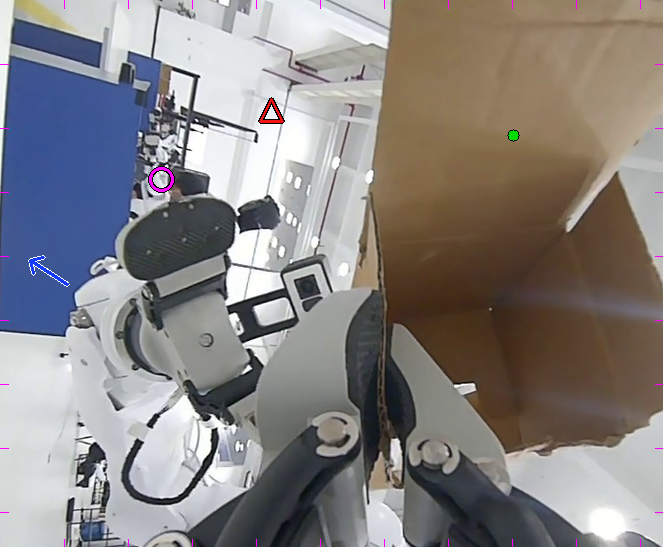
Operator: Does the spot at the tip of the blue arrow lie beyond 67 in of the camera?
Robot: No
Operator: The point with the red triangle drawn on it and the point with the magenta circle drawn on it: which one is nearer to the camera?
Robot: The point with the magenta circle drawn on it
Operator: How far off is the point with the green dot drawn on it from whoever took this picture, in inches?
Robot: 4.8 in
